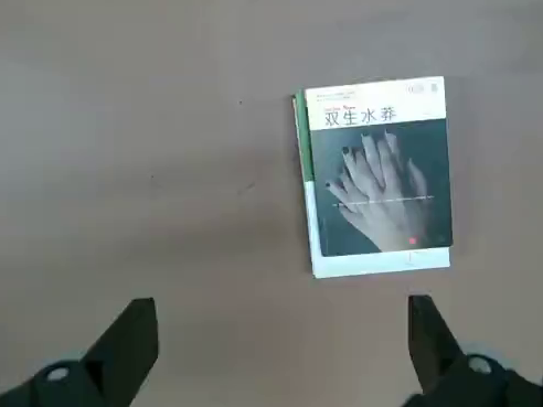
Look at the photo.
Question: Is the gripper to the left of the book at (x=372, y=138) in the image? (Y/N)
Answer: Y

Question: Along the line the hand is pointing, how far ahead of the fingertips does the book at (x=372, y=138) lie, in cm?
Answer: 36.9 cm

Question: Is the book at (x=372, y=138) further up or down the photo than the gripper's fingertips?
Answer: up

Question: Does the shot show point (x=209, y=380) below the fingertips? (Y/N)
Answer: Y

